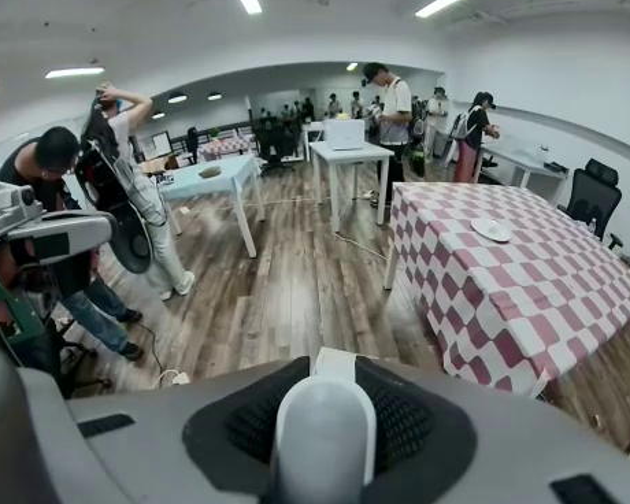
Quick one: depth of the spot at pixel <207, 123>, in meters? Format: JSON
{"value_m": 4.732}
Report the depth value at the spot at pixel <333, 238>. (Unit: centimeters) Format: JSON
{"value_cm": 196.5}
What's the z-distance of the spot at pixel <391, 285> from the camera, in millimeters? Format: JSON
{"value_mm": 1365}
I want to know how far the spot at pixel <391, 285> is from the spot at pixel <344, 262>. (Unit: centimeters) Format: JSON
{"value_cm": 45.6}
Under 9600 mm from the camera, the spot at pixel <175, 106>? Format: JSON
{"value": true}
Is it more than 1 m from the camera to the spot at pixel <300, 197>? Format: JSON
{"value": true}
